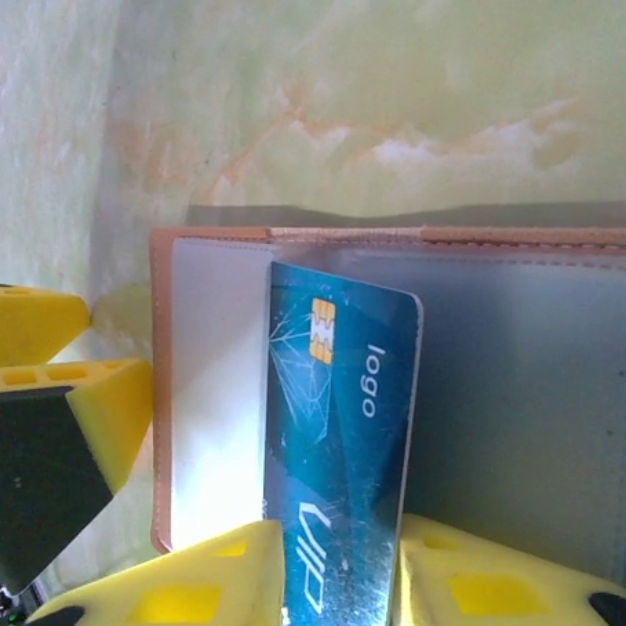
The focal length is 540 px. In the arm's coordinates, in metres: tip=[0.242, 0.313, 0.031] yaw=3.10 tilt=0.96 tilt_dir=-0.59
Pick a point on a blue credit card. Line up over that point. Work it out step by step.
Blue credit card: pixel (342, 414)
Spot straight below the gripper: (335, 541)
Gap right in the image ≈ 0.003 m
Gap up in the image ≈ 0.022 m
Image right, in the arm's axes = (cos(yaw), sin(yaw)) = (cos(3.10), sin(3.10)) = (-0.999, 0.042)
Image up, in the arm's axes = (-sin(yaw), cos(yaw)) = (-0.042, -0.999)
Move = gap right × image right + gap up × image up = 0.003 × (-0.999, 0.042) + 0.022 × (-0.042, -0.999) = (-0.004, -0.022) m
New position = tip + move = (0.242, 0.313) + (-0.004, -0.022) = (0.238, 0.291) m
Distance to move = √((-0.004)² + (-0.022)²) = 0.022 m
Lined up before moving (within 0.02 m)? 0.022 ≥ 0.02, so no
